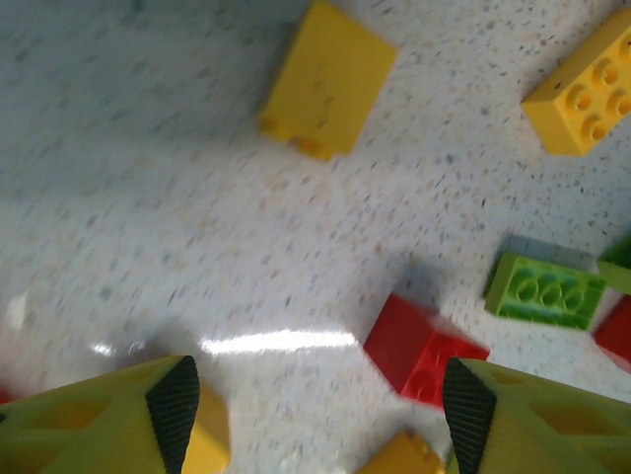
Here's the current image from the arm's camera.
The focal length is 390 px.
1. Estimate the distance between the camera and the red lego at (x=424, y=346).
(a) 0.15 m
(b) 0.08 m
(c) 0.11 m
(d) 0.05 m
(a) 0.15 m
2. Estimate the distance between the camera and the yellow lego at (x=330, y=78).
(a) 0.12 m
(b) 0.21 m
(a) 0.12 m
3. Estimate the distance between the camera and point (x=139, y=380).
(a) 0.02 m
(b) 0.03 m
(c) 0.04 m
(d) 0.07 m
(d) 0.07 m
